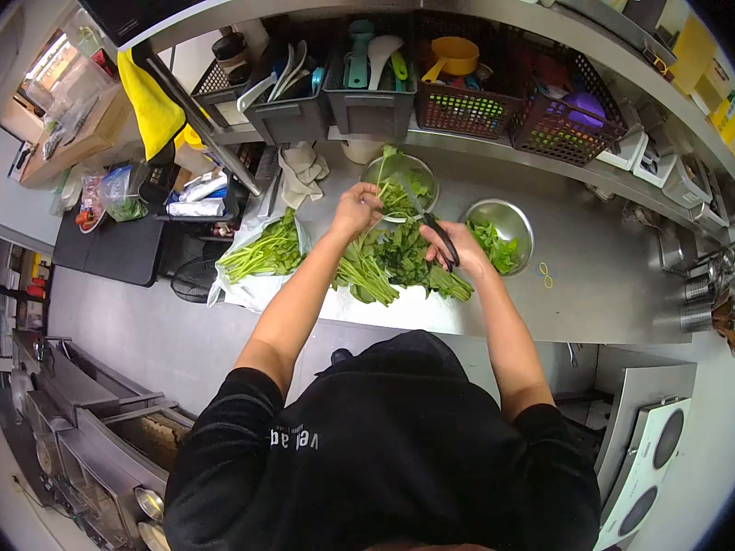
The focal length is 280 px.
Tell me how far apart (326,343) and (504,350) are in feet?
3.76

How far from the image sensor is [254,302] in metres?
0.60

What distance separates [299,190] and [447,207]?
39.6cm

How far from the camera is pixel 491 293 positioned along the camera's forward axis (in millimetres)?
405

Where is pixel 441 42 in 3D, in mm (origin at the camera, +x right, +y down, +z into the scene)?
(141, -426, 368)

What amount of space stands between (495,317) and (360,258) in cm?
35.0

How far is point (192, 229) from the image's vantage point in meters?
1.00

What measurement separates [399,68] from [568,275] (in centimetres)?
77.3

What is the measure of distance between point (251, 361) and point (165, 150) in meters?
0.49

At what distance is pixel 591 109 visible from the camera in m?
0.29

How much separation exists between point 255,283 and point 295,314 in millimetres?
314

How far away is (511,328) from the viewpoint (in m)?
0.39

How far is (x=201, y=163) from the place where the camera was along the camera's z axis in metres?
0.84

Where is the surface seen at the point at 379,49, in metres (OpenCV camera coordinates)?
(0.029, -0.420, 0.399)

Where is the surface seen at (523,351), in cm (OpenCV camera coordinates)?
(24.0, 11.5, 37.3)

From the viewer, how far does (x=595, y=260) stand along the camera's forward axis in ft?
2.37

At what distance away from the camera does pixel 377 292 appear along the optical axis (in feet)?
2.12

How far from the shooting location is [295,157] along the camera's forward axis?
707 millimetres
